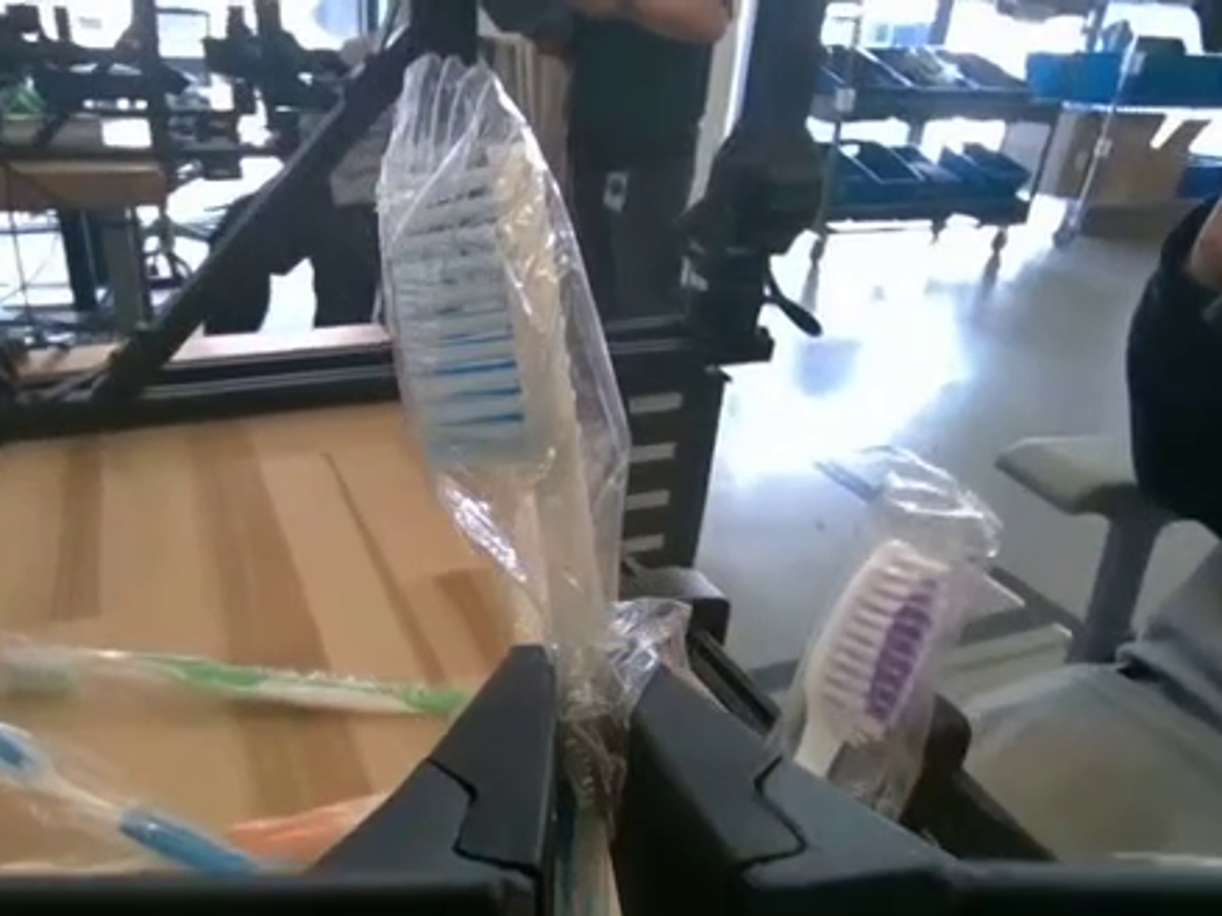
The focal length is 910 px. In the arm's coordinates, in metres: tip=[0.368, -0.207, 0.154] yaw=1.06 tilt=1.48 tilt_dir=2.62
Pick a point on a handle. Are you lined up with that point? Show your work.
Handle: pixel (574, 669)
Spot straight below the gripper: below the image
Error right in the image ≈ -0.003 m
Error up in the image ≈ -0.012 m (measured parallel to the ground, though from here the point appears above the landing spot)
Image right, in the arm's axes = (cos(yaw), sin(yaw)) = (cos(1.06), sin(1.06)) = (0.489, 0.872)
Image up, in the arm's axes = (-sin(yaw), cos(yaw)) = (-0.872, 0.489)
Move = error right × image right + error up × image up = -0.003 × (0.489, 0.872) + (-0.012) × (-0.872, 0.489) = (0.009, -0.008) m
Target = tip + move = (0.368, -0.207) + (0.009, -0.008) = (0.377, -0.215) m
Distance to move = √(0.009² + (-0.008)²) = 0.012 m
Lined up (within 0.02 m)? 0.012 < 0.02, so yes
